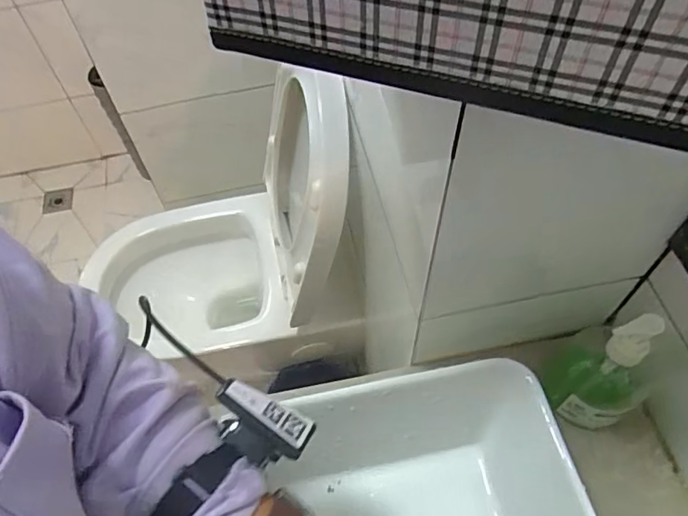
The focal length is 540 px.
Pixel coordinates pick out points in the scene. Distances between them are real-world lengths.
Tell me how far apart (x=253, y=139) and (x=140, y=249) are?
37.4 cm

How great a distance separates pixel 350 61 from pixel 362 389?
30.1cm

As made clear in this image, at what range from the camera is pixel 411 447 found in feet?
1.697

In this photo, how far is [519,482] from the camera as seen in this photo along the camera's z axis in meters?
0.476

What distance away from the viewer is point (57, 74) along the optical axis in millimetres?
1520

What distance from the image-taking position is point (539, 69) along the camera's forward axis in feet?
0.754

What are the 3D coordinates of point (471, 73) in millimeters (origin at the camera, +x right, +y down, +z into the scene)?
(55, -80, 242)

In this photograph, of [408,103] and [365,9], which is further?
[408,103]

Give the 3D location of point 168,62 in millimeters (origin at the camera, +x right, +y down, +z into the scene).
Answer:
(-355, -392, 1086)

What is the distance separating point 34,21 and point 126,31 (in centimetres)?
54.5

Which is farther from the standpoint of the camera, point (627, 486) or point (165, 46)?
point (165, 46)

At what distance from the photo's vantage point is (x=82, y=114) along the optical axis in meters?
1.616

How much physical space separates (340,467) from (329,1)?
425 millimetres

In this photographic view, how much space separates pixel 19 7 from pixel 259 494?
148.0 centimetres

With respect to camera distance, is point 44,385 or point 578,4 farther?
point 44,385

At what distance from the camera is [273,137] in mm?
1024

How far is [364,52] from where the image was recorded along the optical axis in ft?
0.831

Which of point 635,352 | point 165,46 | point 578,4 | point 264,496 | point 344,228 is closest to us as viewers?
point 578,4

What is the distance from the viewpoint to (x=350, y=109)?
2.331 ft

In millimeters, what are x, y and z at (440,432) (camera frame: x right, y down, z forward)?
(92, 167, 508)

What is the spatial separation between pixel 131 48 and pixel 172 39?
0.278 feet

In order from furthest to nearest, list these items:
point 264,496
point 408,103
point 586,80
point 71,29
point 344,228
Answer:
point 71,29, point 344,228, point 408,103, point 264,496, point 586,80

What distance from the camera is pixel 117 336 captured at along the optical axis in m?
0.339
